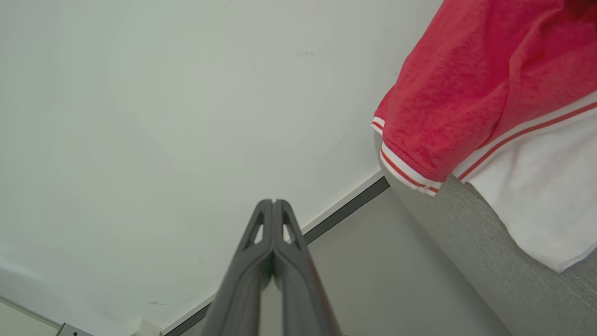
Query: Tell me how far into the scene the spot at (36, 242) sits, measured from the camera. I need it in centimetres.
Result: 72.6 cm, roughly.
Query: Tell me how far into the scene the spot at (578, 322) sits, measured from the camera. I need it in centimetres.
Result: 16.4 cm, roughly.
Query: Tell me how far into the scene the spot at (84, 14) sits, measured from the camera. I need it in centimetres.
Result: 52.2 cm, roughly.
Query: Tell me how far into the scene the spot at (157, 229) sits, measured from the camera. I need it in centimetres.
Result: 76.3 cm, roughly.
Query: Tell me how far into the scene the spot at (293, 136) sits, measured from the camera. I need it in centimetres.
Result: 70.0 cm, roughly.
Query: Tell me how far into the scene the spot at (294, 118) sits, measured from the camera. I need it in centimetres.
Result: 68.0 cm, roughly.
